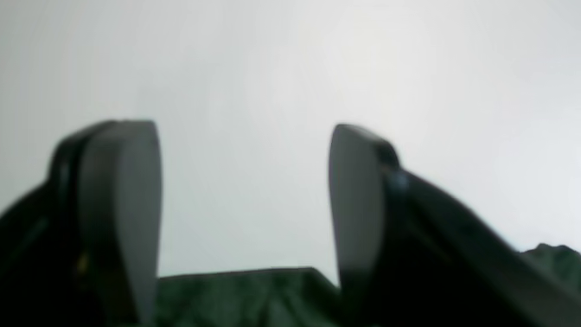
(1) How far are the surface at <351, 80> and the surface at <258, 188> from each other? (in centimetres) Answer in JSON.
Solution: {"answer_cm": 7.4}
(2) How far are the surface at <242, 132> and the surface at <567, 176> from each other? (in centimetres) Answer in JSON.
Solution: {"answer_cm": 14.9}
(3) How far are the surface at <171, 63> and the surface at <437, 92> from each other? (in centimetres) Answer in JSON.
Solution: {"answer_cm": 13.7}
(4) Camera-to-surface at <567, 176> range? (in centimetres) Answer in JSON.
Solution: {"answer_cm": 22.5}
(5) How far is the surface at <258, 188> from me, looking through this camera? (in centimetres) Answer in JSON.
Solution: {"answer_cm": 22.2}
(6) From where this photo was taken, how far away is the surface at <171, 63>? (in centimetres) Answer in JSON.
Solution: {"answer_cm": 25.1}
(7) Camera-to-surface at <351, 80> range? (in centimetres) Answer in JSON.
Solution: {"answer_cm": 24.6}
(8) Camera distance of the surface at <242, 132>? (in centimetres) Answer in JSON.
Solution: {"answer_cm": 23.4}
